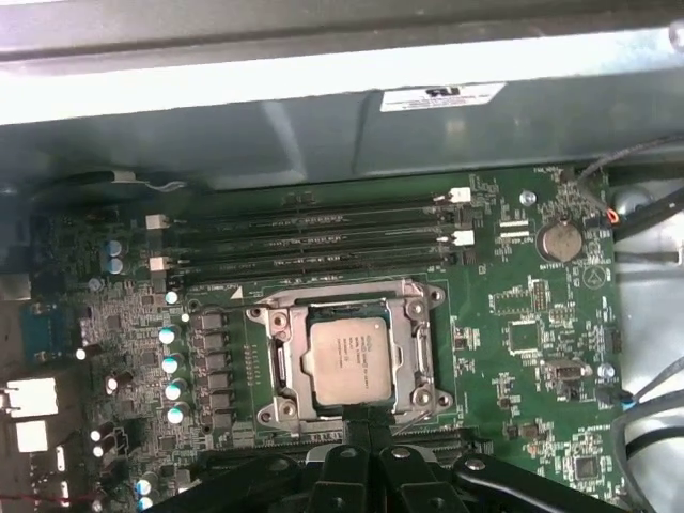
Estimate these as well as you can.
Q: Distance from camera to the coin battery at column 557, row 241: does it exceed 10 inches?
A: no
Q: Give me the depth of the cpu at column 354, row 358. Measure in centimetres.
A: 21.6 centimetres
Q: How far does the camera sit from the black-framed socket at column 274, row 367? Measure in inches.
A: 8.5 inches
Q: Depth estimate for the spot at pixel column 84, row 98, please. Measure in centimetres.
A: 7.1 centimetres
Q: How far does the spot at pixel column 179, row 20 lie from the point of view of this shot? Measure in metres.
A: 0.070 metres
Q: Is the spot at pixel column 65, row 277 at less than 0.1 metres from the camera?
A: no
